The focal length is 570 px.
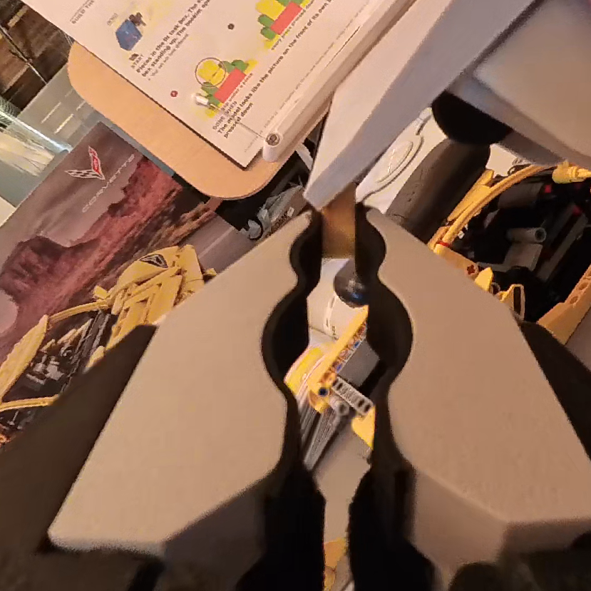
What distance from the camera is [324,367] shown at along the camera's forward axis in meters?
0.33

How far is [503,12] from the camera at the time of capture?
0.330ft

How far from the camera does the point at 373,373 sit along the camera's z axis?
328mm

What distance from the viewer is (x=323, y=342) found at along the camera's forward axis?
41.8 centimetres
